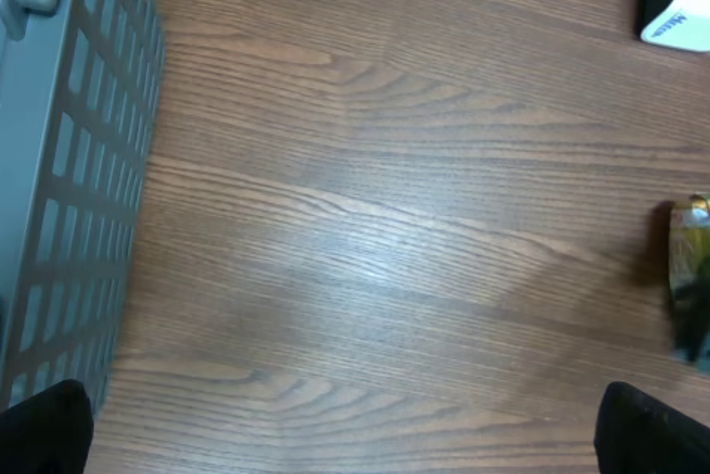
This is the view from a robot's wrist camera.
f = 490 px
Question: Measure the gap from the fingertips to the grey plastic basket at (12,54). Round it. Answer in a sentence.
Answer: From the end effector fingertips to the grey plastic basket it is 17 cm.

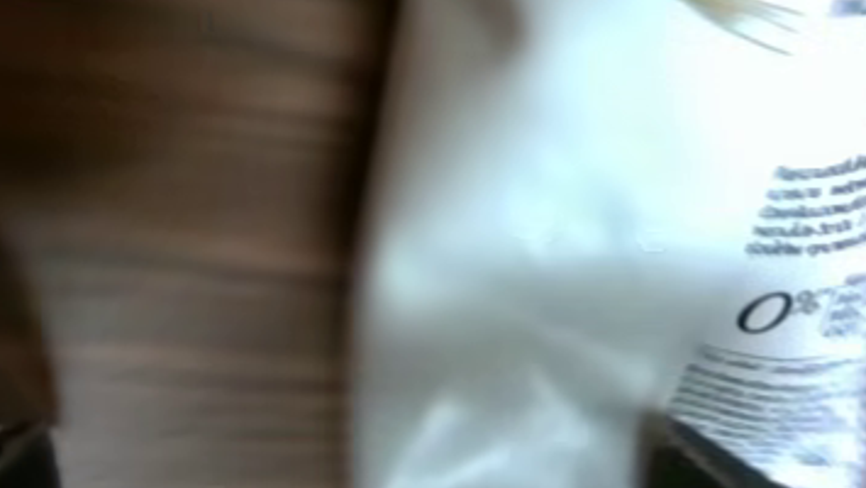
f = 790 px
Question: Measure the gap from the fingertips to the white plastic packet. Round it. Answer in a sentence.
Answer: From the end effector fingertips to the white plastic packet it is 5 cm.

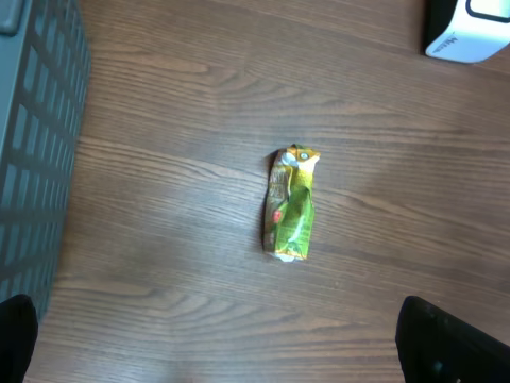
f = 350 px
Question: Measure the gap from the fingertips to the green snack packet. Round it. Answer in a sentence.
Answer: From the end effector fingertips to the green snack packet it is 31 cm.

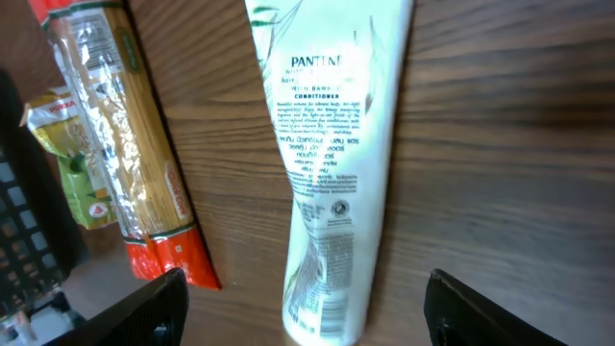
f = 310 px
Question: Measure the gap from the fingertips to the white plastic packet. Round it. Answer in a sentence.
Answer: From the end effector fingertips to the white plastic packet it is 9 cm.

